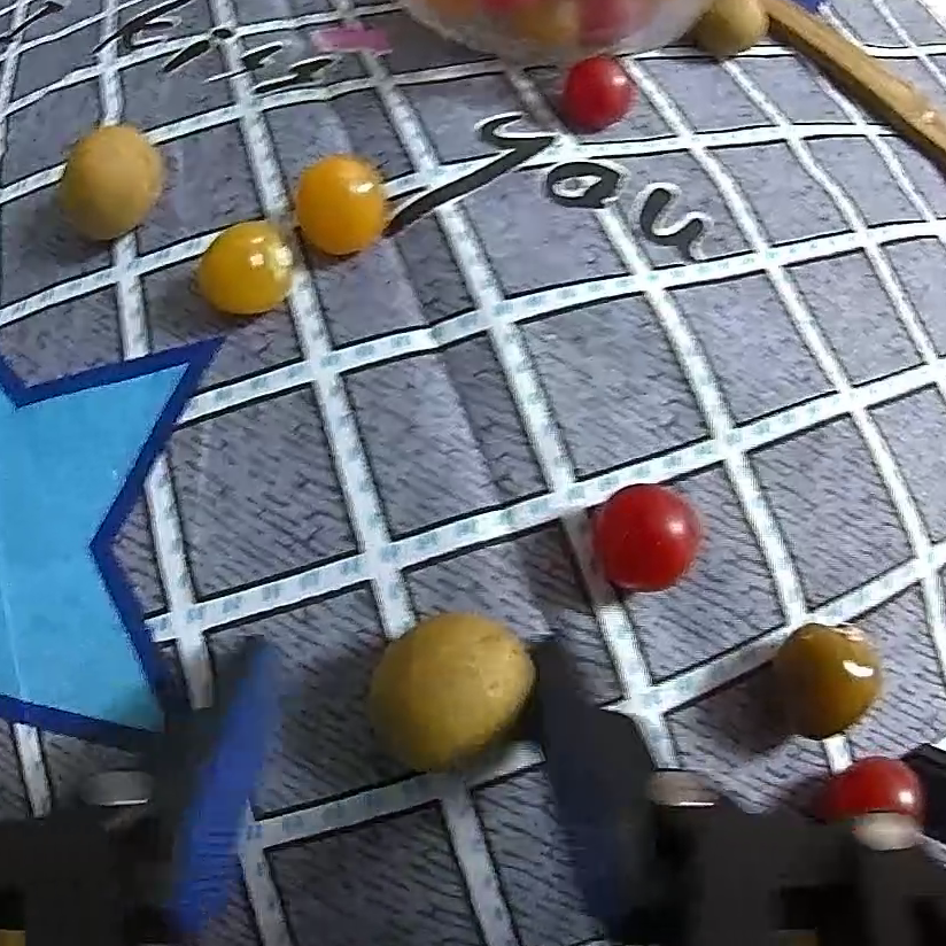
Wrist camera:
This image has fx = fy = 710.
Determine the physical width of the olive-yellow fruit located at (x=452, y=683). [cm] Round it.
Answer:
3 cm
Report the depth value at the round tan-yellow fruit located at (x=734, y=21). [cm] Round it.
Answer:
17 cm
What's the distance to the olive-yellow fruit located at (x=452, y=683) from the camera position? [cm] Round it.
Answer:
10 cm
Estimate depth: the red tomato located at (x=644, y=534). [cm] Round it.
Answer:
12 cm
